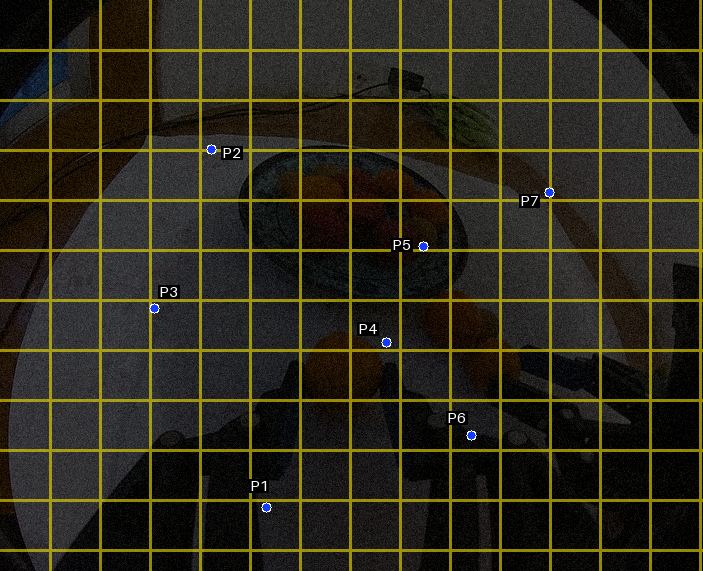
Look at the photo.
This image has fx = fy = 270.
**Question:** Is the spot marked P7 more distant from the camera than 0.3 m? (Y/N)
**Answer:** Y

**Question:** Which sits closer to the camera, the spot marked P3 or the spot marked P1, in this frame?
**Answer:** the spot marked P1

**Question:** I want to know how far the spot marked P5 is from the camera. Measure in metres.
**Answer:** roughly 0.176 m

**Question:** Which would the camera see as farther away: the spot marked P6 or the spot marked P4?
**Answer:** the spot marked P4

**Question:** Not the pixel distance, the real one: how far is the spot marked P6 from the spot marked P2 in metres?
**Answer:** roughly 0.320 m

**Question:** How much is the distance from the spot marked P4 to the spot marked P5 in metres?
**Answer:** roughly 0.071 m

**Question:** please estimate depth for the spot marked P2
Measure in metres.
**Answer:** roughly 0.235 m

